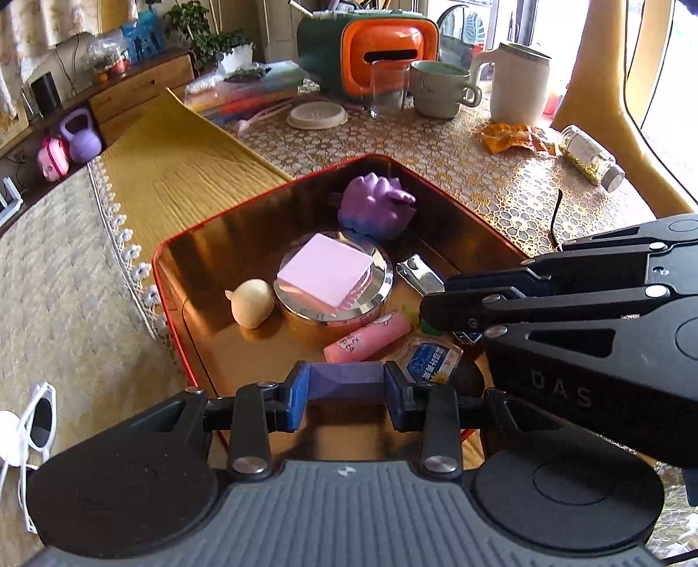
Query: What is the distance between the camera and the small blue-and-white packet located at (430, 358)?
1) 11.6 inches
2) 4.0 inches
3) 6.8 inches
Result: 3)
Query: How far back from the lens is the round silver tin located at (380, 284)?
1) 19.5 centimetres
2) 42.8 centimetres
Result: 1)
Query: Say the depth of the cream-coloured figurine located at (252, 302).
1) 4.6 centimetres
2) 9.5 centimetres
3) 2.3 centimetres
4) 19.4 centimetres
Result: 4)
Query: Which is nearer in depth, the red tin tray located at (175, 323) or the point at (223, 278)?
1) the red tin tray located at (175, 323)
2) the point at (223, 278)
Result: 1)
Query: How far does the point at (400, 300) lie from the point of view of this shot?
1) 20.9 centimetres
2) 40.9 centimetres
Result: 1)
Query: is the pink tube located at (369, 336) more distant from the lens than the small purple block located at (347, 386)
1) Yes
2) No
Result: 1)
